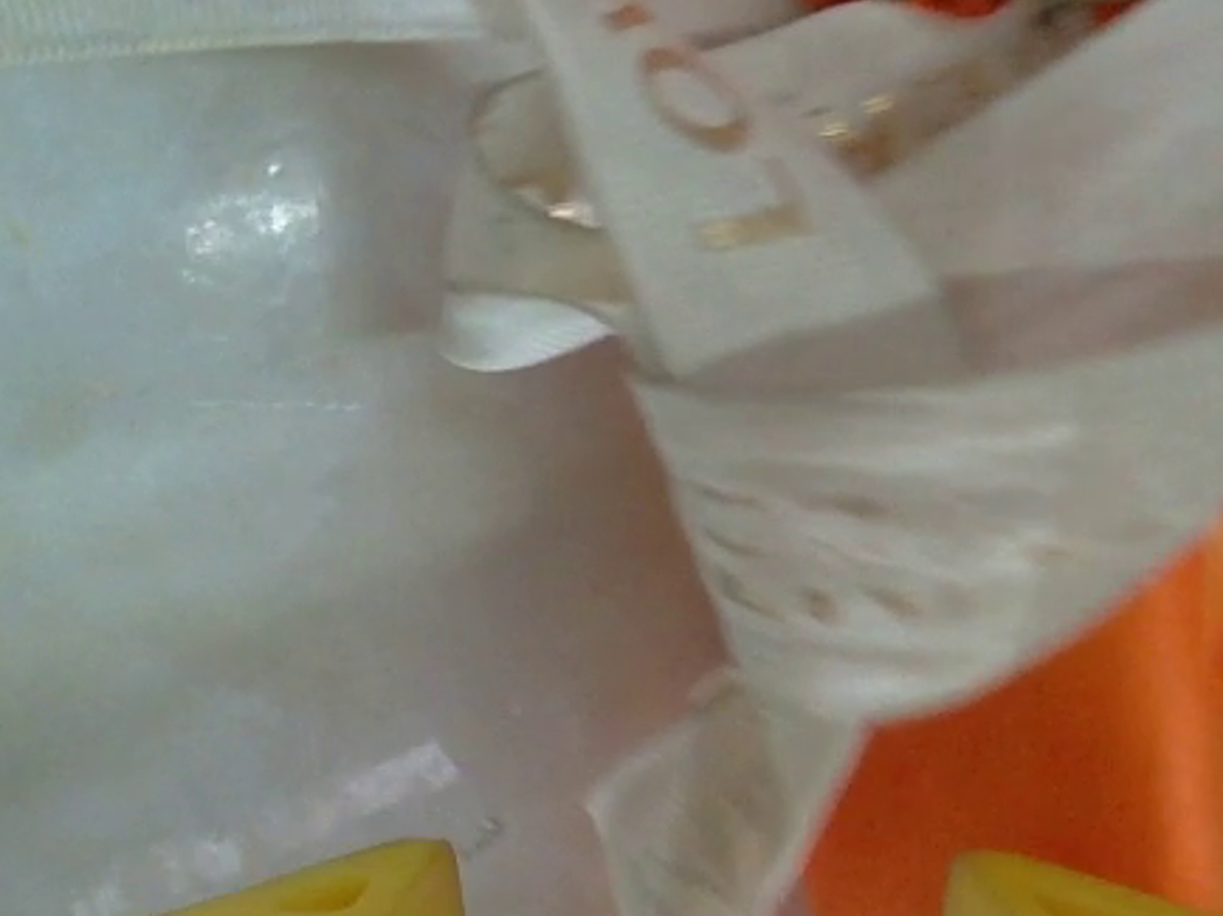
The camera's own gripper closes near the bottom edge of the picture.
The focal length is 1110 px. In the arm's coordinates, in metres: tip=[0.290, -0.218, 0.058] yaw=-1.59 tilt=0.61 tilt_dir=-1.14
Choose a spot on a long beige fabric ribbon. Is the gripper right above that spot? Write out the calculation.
Long beige fabric ribbon: pixel (939, 517)
Where the gripper would land: (679, 880)
Gap right in the picture ≈ 0.004 m
Gap up in the picture ≈ 0.037 m
Picture right, in the arm's axes = (cos(yaw), sin(yaw)) = (cos(-1.59), sin(-1.59)) = (-0.019, -1.000)
Picture up, in the arm's axes = (-sin(yaw), cos(yaw)) = (1.000, -0.019)
Move = gap right * picture right + gap up * picture up = 0.004 * (-0.019, -1.000) + 0.037 * (1.000, -0.019) = (0.037, -0.005) m
Goal = tip + move = (0.290, -0.218) + (0.037, -0.005) = (0.327, -0.223) m
Distance to move = sqrt(0.037^2 + (-0.005)^2) = 0.037 m
Lined up (within 0.02 m)? 0.037 >= 0.02, so no
